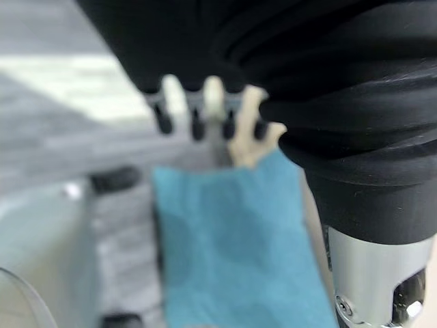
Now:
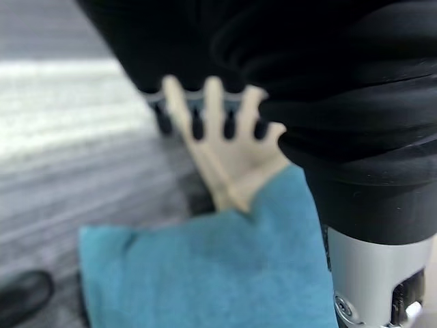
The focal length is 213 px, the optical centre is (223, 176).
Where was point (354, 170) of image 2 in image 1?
on the gripper
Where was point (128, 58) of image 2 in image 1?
on the gripper
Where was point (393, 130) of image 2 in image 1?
on the gripper
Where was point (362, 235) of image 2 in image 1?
on the gripper
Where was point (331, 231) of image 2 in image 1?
on the gripper
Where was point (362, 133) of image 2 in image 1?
on the gripper
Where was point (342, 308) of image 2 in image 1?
on the gripper
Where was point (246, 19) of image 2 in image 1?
on the gripper
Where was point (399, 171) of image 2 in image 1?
on the gripper
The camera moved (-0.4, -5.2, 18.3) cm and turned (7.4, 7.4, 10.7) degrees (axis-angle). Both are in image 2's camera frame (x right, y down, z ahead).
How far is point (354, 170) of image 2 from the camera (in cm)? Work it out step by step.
Match in image 1: it moves with the camera, so can't triangulate
Depth ~ 6.7 cm
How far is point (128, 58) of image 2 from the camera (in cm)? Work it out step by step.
Match in image 1: it moves with the camera, so can't triangulate
Depth ~ 8.7 cm
